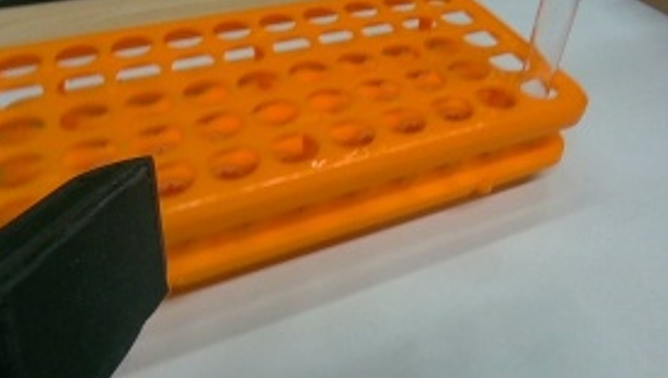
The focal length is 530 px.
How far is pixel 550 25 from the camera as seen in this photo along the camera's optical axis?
0.648 feet

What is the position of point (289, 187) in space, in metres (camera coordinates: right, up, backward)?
(-0.015, 0.001, -0.185)

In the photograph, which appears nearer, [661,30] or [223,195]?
[223,195]

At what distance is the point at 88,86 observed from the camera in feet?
0.74

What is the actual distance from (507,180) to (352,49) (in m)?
0.09

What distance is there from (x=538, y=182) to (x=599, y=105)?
85mm

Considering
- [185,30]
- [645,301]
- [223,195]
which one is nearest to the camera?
[223,195]

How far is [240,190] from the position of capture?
0.18 m

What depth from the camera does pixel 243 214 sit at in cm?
18.4

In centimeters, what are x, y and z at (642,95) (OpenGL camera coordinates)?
(18.9, 5.7, -30.5)

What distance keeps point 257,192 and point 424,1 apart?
0.17m

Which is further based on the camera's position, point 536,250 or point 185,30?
point 185,30

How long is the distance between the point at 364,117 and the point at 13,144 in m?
0.13

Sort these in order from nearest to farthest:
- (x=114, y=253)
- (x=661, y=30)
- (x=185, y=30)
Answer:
1. (x=114, y=253)
2. (x=185, y=30)
3. (x=661, y=30)

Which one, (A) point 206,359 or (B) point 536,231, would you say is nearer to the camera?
(A) point 206,359

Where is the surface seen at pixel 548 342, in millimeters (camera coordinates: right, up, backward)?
(80, -57, -193)

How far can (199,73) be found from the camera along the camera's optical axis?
0.738 ft

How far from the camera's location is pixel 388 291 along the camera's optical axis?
0.682 ft

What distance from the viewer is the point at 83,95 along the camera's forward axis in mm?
213

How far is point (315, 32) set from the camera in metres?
0.25

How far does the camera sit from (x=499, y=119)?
20.9 centimetres

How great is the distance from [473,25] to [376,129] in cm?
10.1
